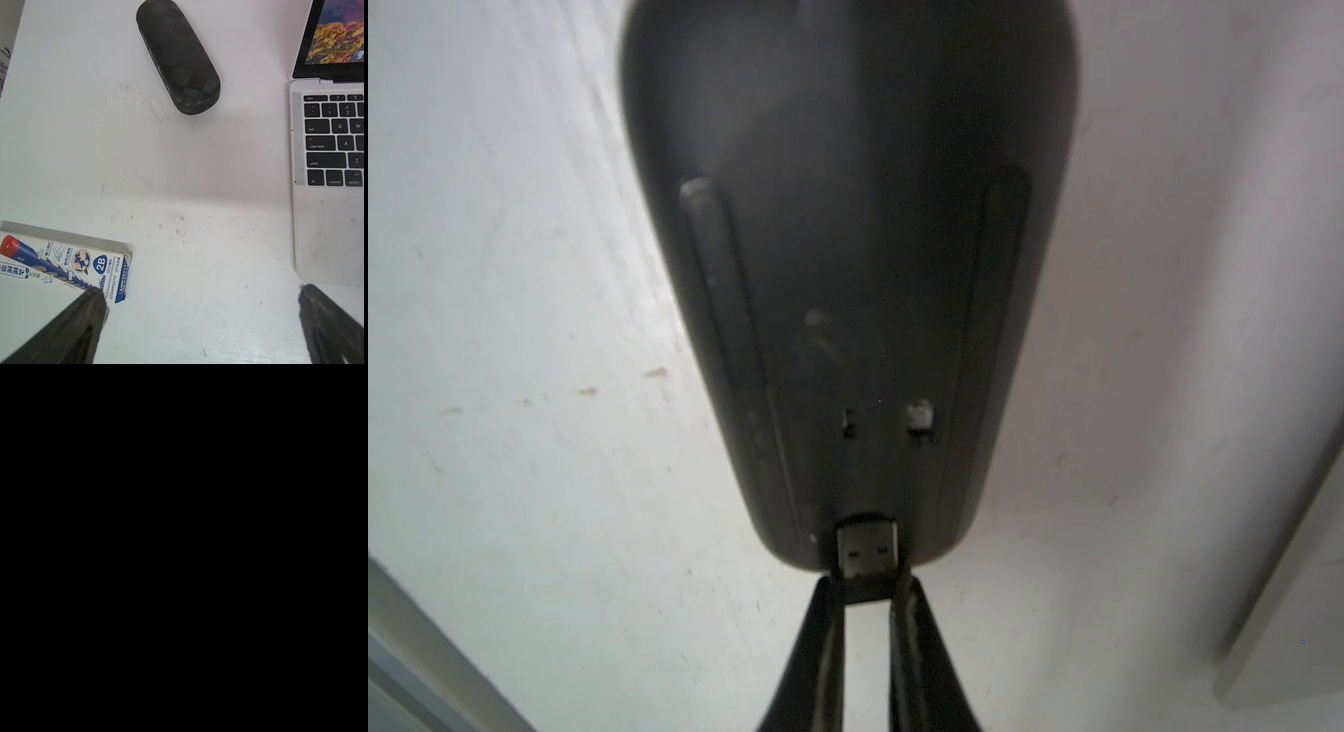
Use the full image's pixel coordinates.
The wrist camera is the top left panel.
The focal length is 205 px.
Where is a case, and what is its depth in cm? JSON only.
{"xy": [178, 57], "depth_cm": 24.1}
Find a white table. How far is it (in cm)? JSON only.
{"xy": [167, 188], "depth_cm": 25.0}
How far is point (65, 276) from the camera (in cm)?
22.8
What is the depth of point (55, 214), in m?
0.263
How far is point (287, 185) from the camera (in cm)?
23.2
